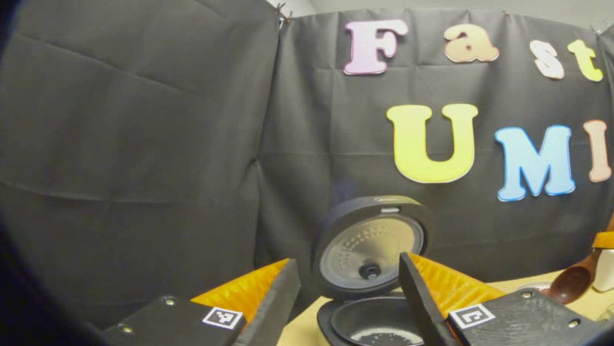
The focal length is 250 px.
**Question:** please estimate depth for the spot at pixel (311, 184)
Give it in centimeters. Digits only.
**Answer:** 95.6

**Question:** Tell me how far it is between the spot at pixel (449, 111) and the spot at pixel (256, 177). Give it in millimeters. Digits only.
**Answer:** 838

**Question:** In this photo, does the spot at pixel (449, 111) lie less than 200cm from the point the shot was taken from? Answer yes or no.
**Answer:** yes

